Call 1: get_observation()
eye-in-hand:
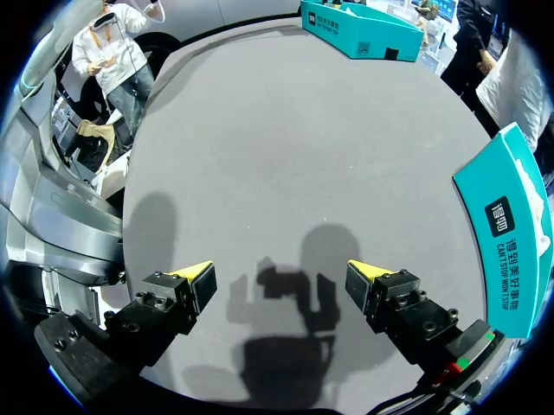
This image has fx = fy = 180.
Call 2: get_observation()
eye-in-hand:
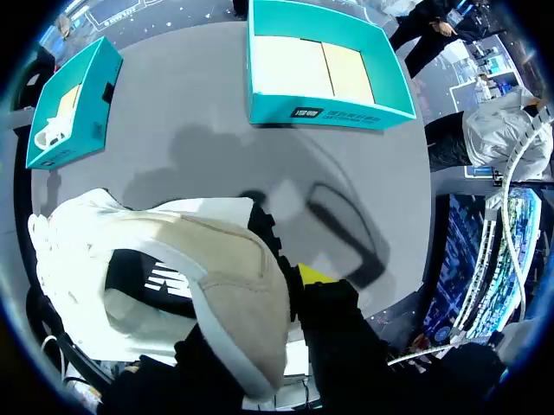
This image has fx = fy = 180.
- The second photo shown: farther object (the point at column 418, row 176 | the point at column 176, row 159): The point at column 418, row 176.
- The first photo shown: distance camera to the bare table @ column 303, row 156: 26.4 centimeters.
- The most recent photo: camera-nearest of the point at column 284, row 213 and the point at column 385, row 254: The point at column 284, row 213.
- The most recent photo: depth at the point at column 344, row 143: 42.4 centimeters.
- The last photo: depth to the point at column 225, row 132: 36.5 centimeters.
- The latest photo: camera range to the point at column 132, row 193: 32.4 centimeters.
